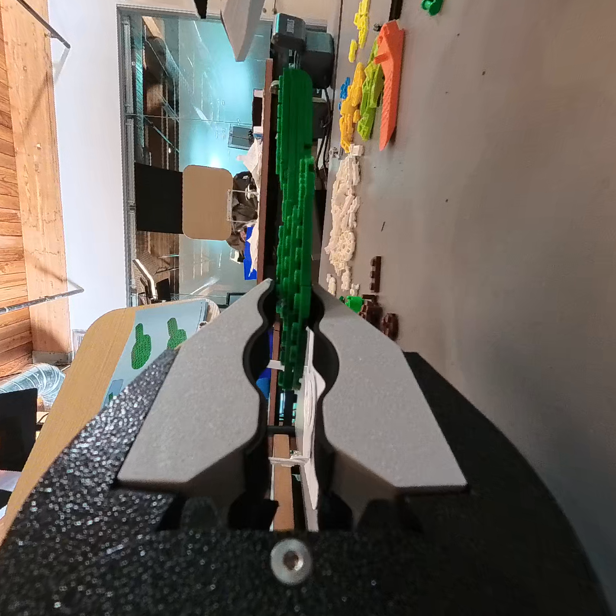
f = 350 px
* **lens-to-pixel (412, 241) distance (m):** 0.186
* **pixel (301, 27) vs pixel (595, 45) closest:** pixel (595, 45)
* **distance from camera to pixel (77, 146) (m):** 3.552
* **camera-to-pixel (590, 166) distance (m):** 0.085
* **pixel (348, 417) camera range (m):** 0.076
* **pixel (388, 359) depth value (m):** 0.093
